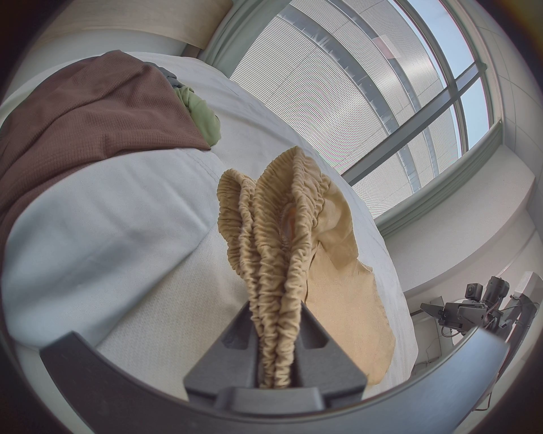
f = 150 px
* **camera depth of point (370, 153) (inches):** 46.4
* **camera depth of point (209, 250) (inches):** 5.2
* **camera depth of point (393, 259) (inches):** 59.1
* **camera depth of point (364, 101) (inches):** 33.6
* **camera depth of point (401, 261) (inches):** 55.8
